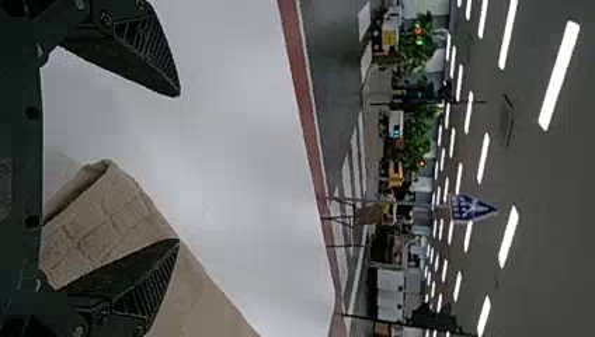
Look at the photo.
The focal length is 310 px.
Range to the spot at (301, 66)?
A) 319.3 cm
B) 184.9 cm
A

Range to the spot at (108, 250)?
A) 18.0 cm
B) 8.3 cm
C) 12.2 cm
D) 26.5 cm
D

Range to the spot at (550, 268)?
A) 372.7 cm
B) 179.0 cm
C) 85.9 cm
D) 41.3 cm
A

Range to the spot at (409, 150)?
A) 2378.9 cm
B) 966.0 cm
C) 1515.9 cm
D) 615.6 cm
B

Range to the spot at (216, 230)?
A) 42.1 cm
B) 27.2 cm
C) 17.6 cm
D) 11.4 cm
A

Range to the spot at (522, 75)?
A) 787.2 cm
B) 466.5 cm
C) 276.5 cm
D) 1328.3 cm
B

